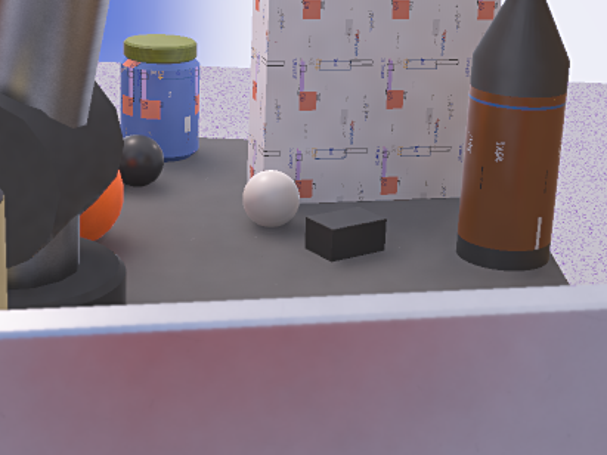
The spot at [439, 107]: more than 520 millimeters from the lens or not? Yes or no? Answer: yes
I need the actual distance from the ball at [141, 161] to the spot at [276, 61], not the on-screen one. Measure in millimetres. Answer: I get 140 millimeters.
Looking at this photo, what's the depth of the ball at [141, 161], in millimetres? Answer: Somewhere near 972 millimeters.
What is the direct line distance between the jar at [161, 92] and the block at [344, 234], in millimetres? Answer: Close to 271 millimeters.
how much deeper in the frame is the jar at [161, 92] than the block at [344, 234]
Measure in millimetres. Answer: The jar at [161, 92] is 190 millimeters farther back.
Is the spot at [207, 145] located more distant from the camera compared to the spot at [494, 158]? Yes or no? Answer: yes
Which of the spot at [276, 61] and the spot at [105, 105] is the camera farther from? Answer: The spot at [276, 61] sits farther back.
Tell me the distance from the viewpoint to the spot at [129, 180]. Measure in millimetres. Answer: 981 millimeters or so.
